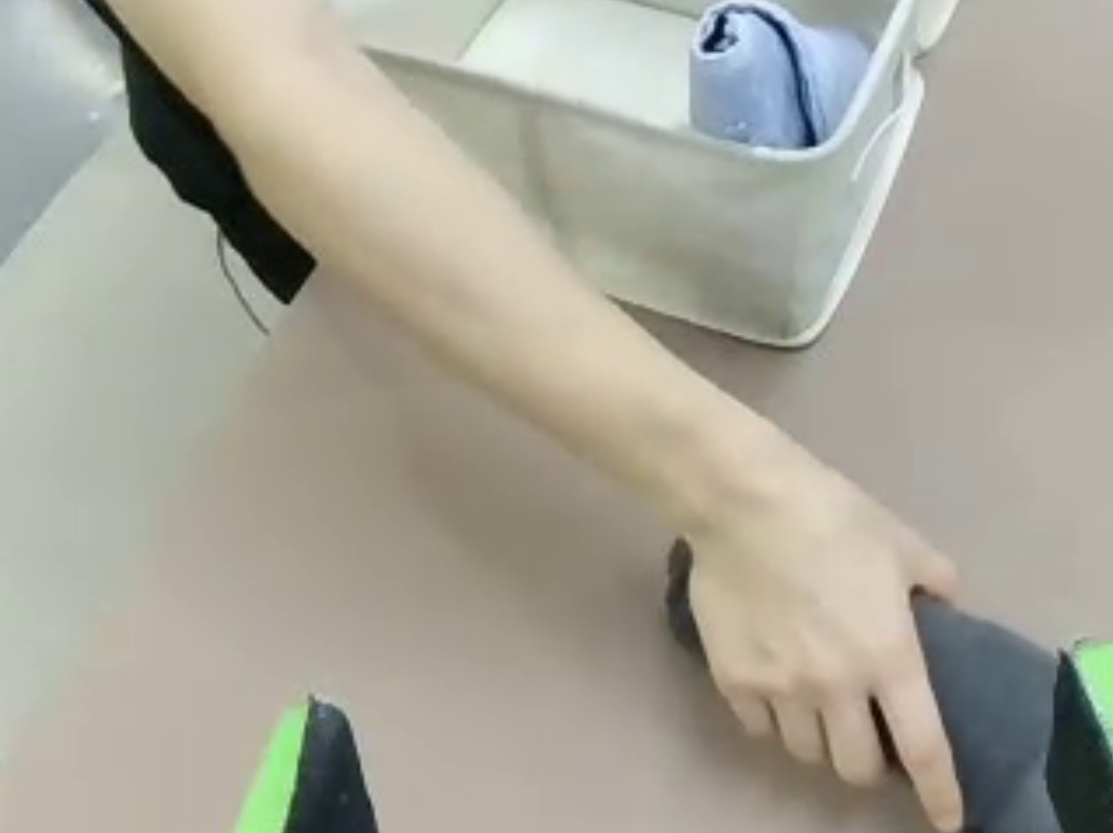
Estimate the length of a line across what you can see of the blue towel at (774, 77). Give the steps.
Real size ≈ 5.7 cm
Edge pixels: (758, 144), (790, 15)
Size in pixels = √((790 − 758)² + (144 − 15)²) = 133 px
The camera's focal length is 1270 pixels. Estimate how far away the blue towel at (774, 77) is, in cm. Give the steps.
Depth = focal length × real size ÷ size in pixels = 1270 × 5.7 ÷ 133 = 54.4 cm
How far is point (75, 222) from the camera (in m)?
1.90
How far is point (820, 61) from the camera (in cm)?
57.9
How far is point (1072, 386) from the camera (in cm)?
60.9
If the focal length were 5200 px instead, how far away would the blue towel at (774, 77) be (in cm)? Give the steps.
Depth = focal length × real size ÷ size in pixels = 5200 × 5.7 ÷ 133 = 222.9 cm
